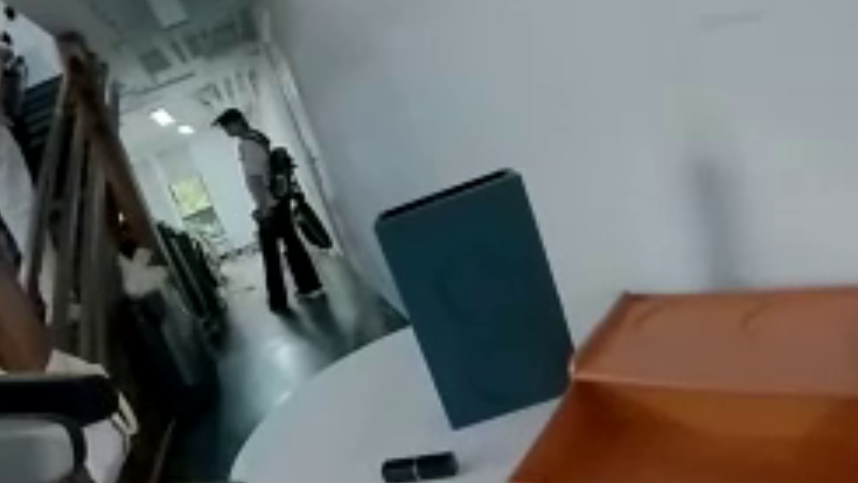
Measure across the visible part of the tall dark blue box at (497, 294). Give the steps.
Actual span ≈ 14.5 cm
Edge pixels: (411, 323), (551, 276)
Span in pixels = √((551 − 411)² + (323 − 276)²) = 148 px
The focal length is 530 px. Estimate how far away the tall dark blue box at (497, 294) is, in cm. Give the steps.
Depth = focal length × actual span ÷ span in pixels = 530 × 14.5 ÷ 148 = 51.9 cm
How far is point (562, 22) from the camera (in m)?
0.675
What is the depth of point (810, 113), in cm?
38.7
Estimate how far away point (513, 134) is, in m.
0.945
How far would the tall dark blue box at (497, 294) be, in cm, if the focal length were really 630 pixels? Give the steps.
Depth = focal length × actual span ÷ span in pixels = 630 × 14.5 ÷ 148 = 61.7 cm
